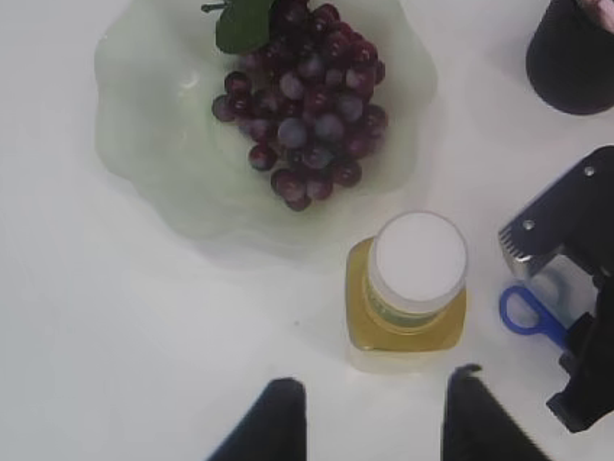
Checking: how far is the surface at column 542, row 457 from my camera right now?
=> 8.9 cm
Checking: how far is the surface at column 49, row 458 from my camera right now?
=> 47.1 cm
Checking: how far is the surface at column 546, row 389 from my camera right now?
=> 46.0 cm
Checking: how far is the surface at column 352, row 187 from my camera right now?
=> 45.6 cm
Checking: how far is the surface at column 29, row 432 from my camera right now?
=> 47.6 cm
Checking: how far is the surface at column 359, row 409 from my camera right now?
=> 46.4 cm
